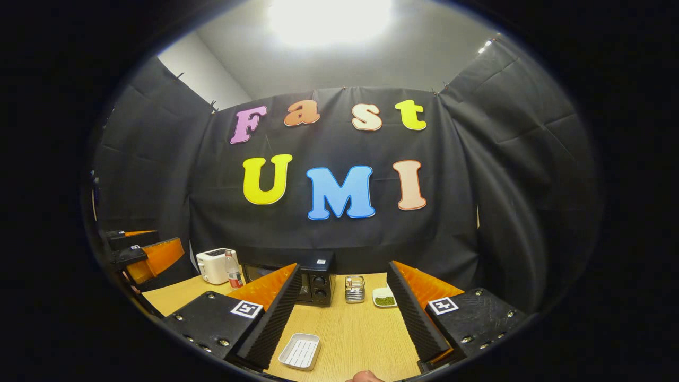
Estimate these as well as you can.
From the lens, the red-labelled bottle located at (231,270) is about 50.4 centimeters away.
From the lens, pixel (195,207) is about 86.3 centimeters away.
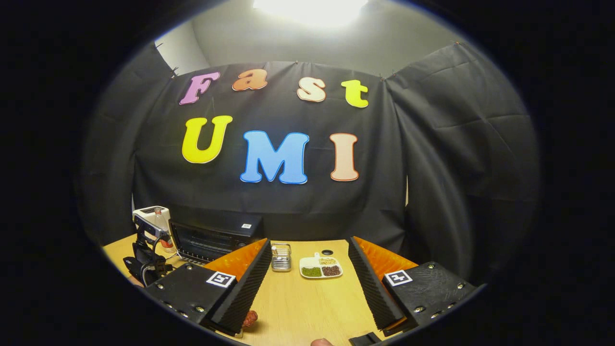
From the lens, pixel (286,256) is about 50.1 centimeters away.
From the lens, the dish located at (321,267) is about 47.7 centimeters away.
